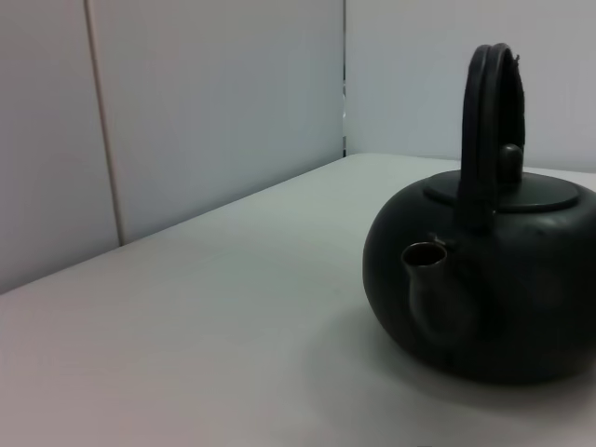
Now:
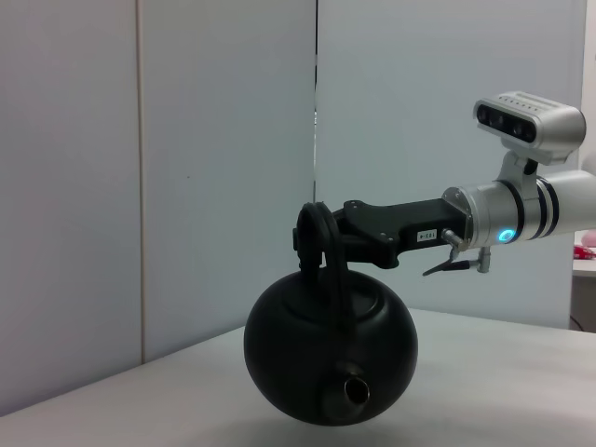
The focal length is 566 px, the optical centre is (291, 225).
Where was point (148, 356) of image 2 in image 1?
[128, 235]
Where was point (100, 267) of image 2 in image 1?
[33, 115]
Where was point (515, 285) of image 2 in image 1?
out of view
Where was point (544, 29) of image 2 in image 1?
out of view
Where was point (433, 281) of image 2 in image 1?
hidden
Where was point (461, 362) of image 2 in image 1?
hidden
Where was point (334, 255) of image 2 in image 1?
moved
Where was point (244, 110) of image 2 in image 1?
out of view
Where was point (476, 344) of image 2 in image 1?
hidden
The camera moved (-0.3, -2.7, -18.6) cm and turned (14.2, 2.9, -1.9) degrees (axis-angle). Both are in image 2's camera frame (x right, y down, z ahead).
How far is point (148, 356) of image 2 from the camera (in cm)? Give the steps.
Match in image 1: (128, 235)
Lens distortion: small
Corrected for the turn = (128, 235) rotated by (-14.2, -2.9, 1.9) degrees = (87, 374)
Disparity in x = 87 - 148 = -61 px
Pixels from centre = 87 - 291 = -204 px
Depth = (focal length * move right - pixels from centre * move ahead) / disparity = (566 * (-0.3) - (-204) * (-18.6)) / (-61) = (-169.8 - 3794.4) / (-61) = -3964.2 / (-61) = 65.0 cm
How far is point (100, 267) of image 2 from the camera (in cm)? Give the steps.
Match in image 1: (33, 115)
Lens distortion: small
Corrected for the turn = (33, 115) rotated by (-14.2, -2.9, 1.9) degrees = (4, 247)
Disparity in x = 4 - 100 = -96 px
Pixels from centre = 4 - 291 = -287 px
Depth = (focal length * move right - pixels from centre * move ahead) / disparity = (566 * (-0.3) - (-287) * (-18.6)) / (-96) = (-169.8 - 5338.2) / (-96) = -5508 / (-96) = 57.4 cm
